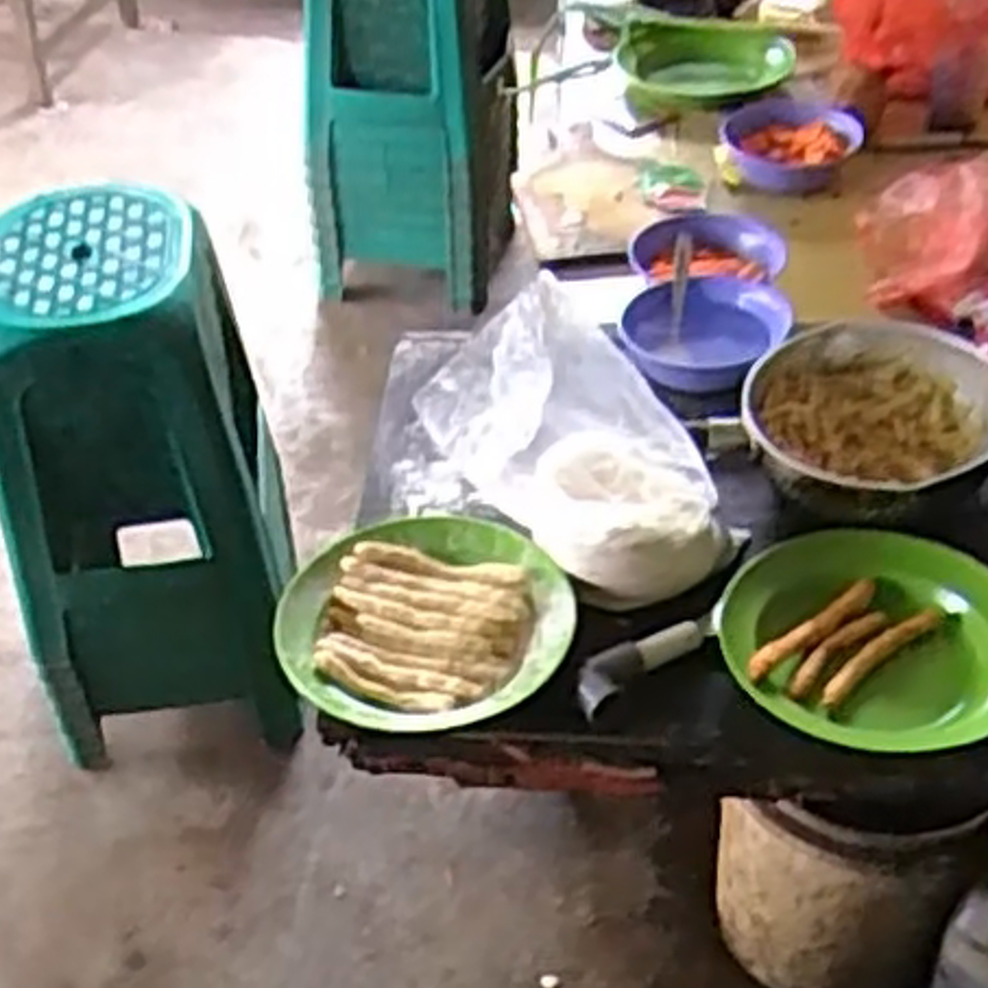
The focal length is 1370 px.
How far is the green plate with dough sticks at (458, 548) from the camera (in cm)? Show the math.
Endpoints: (272, 625), (577, 625)
True size ≈ 22.6 cm
Size in the image = 577 - 272 = 305 px
Depth = focal length × true size / size in the image = 1370 × 22.6 / 305 = 101.5 cm
